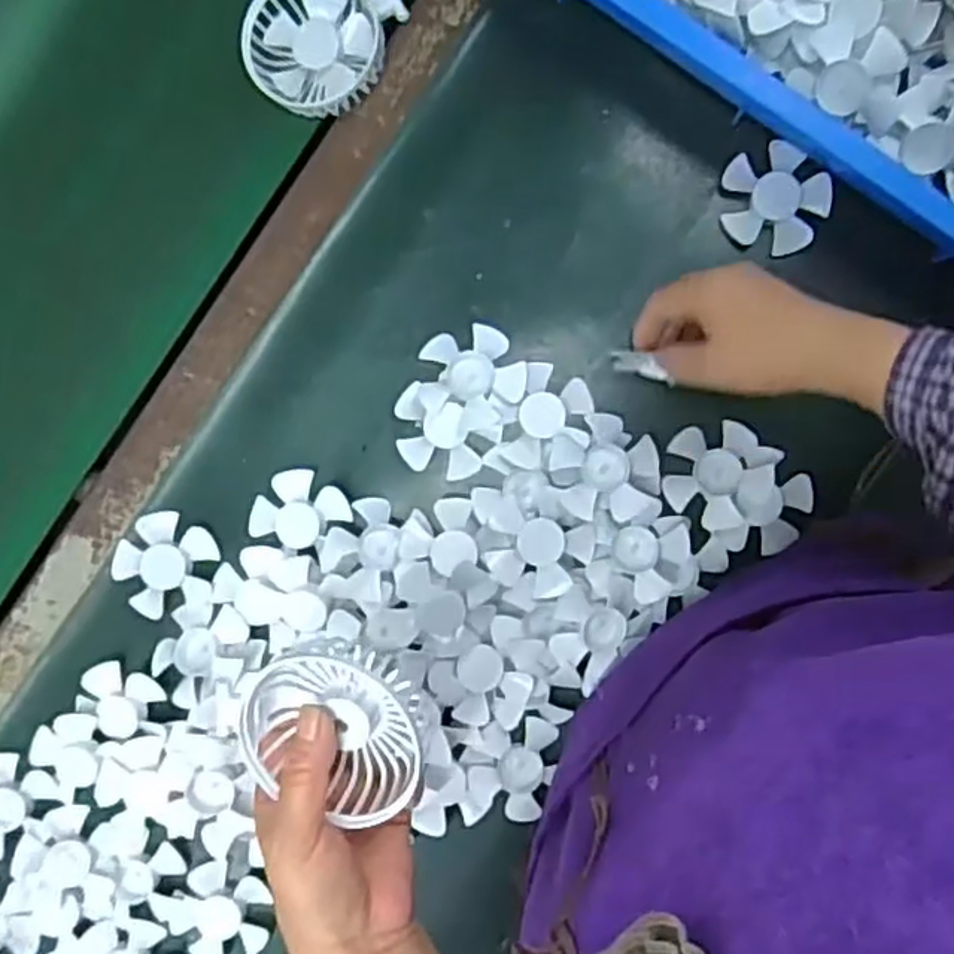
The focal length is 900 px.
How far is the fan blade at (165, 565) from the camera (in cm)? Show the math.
Opposite edges: (131, 607), (208, 530)
True size ≈ 7.7 cm
Size in pixels = √((208 - 131)² + (607 - 530)²) = 109 px
Depth = focal length × true size / size in pixels = 900 × 7.7 / 109 = 63.6 cm
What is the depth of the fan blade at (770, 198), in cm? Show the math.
Opposite edges: (776, 139), (776, 258)
True size ≈ 8.0 cm
Size in pixels = 258 - 139 = 119 px
Depth = focal length × true size / size in pixels = 900 × 8.0 / 119 = 60.5 cm
